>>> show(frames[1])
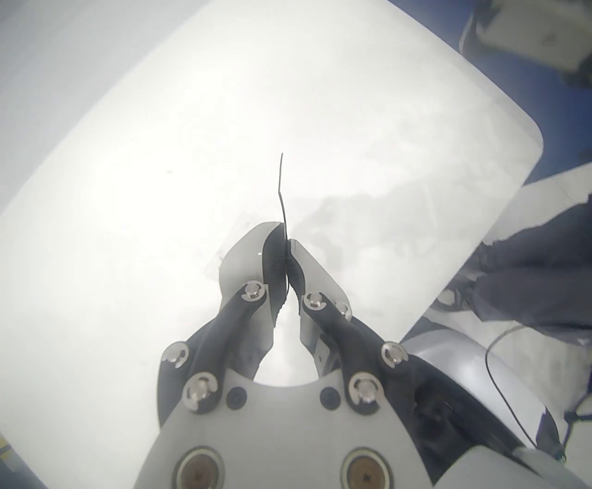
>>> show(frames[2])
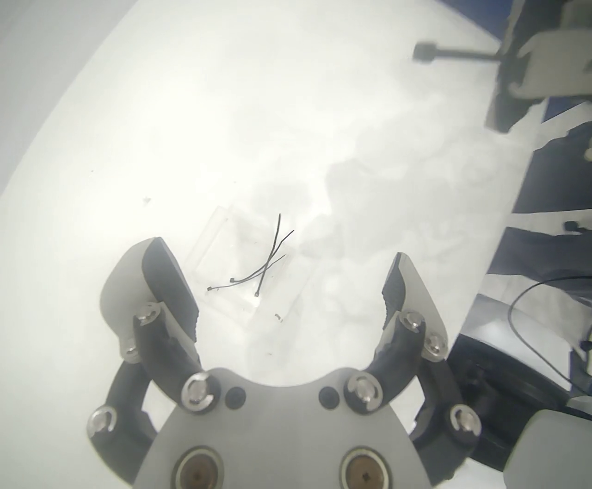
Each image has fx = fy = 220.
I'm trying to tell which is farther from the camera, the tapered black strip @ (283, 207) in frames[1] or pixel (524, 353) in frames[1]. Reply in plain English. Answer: Pixel (524, 353) in frames[1] is the farther one.
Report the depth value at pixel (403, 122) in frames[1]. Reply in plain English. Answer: I'd estimate 0.333 m.
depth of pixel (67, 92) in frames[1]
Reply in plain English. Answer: Depth: 0.347 m.
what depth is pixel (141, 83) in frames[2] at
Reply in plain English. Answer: It's roughly 0.268 m from the lens.
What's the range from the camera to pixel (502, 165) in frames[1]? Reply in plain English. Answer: Its depth is about 0.326 m.
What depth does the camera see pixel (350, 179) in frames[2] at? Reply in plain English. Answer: Close to 0.273 m.
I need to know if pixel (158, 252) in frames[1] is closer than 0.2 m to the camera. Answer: No
